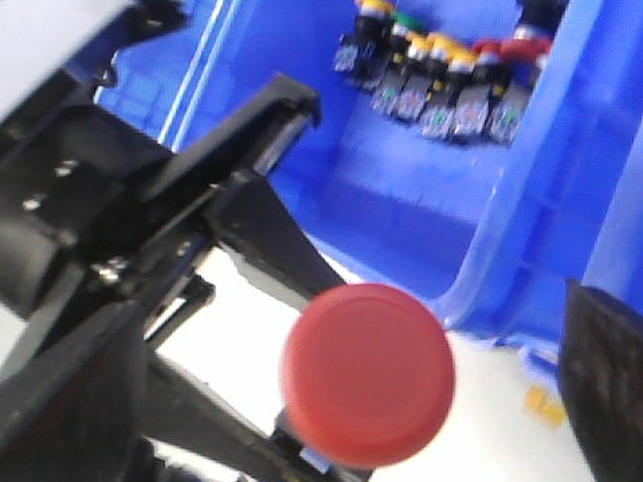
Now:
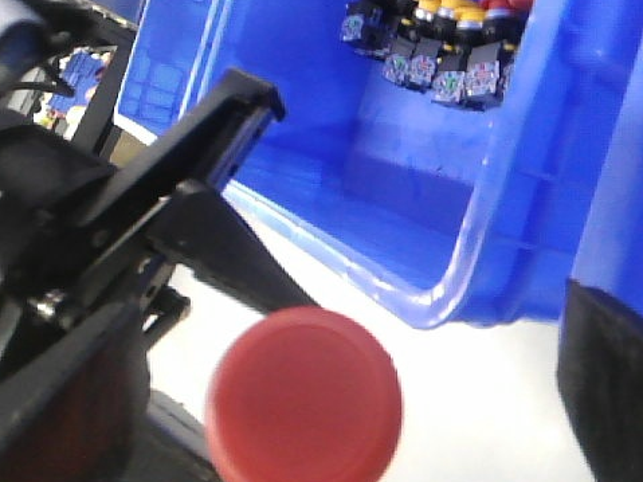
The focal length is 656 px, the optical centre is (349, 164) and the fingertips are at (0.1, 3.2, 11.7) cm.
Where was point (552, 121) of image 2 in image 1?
[557, 155]
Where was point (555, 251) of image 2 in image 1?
[551, 274]
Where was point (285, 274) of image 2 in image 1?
[326, 264]
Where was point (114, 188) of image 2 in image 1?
[173, 171]
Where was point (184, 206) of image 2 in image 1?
[240, 192]
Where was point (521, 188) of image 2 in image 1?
[526, 212]
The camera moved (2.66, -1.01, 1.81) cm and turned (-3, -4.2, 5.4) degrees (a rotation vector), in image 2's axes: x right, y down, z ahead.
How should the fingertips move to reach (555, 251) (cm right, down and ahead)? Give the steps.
Same point in image 1: (551, 274)
Lens distortion: small
Without the rotation = (551, 274) rotated by (3, 4.2, -5.4) degrees = (611, 219)
Disparity in x = 611 - 555 = 56 px
Pixels from centre = 611 - 349 = 262 px
Depth = (focal length * move right - pixels from centre * move ahead) / disparity = (656 * 2.66 - 262 * 1.81) / 56 = (1744.96 - 474.22) / 56 = 1270.74 / 56 = 22.7 cm
Right of the camera = (x - centre x) * depth / focal length = (555 - 349) * 22.7 / 656 = 7.1 cm
Down from the camera = (y - centre y) * depth / focal length = (251 - 164) * 22.7 / 656 = 3.0 cm
From the fingertips = (right, down, depth) - fingertips = (7.1, 3.0, 22.7) - (0.1, 3.2, 11.7) = (7.0, -0.2, 11.0) cm
Would closing now pinch that exact spot? no
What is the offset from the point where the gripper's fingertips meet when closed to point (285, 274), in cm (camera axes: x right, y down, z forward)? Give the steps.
Same point in image 1: (326, 264)
Lens distortion: small
Without the rotation = (326, 264) rotated by (3, 4.2, -5.4) degrees = (382, 229)
Disparity in x = 382 - 285 = 97 px
Pixels from centre = 382 - 349 = 33 px
Depth = (focal length * move right - pixels from centre * move ahead) / disparity = (656 * 2.66 - 33 * 1.81) / 97 = (1744.96 - 59.73) / 97 = 1685.23 / 97 = 17.4 cm
Right of the camera = (x - centre x) * depth / focal length = (285 - 349) * 17.4 / 656 = -1.7 cm
Down from the camera = (y - centre y) * depth / focal length = (274 - 164) * 17.4 / 656 = 2.9 cm
From the fingertips = (right, down, depth) - fingertips = (-1.7, 2.9, 17.4) - (0.1, 3.2, 11.7) = (-1.8, -0.3, 5.7) cm
Would closing now pinch that exact spot? no
